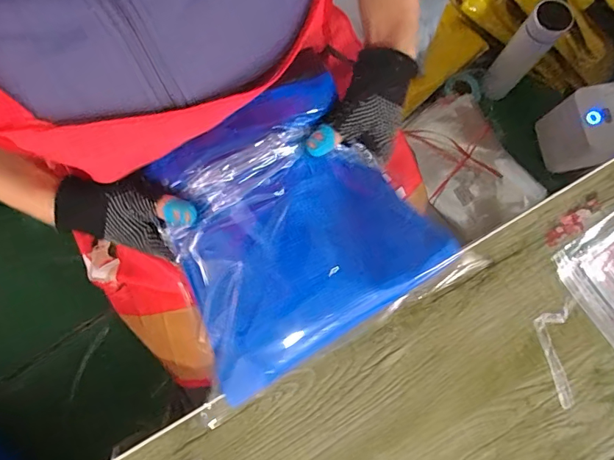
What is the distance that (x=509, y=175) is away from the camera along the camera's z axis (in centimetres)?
85.3

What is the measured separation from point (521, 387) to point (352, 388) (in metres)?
0.15

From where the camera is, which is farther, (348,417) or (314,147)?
(348,417)

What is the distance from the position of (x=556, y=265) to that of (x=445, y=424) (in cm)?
17.8

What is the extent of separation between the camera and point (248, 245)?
0.32 meters

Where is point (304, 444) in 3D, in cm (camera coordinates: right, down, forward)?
(-0.2, 18.7, 38.0)

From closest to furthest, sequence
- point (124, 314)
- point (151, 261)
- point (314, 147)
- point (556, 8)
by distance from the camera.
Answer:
1. point (314, 147)
2. point (151, 261)
3. point (124, 314)
4. point (556, 8)

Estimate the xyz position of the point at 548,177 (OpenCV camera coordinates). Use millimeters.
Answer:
(499, -109, 923)

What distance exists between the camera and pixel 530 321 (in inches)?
16.00

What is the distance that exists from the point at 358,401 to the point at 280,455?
0.269 ft

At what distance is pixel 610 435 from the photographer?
0.39m

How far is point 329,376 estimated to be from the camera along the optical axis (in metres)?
0.39

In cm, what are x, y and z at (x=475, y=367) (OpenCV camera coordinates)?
(15.2, 12.4, 40.1)

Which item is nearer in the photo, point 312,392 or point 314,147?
point 314,147

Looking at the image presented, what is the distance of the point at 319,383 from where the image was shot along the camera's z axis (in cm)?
39.0

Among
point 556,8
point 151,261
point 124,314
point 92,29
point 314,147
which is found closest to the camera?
point 92,29

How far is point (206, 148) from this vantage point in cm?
34.8

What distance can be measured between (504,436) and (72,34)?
1.432ft

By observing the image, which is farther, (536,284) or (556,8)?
(556,8)

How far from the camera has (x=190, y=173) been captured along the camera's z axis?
0.35 metres

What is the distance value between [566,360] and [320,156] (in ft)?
0.94

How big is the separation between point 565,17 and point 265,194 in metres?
0.65

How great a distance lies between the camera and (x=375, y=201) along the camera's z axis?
1.105 feet
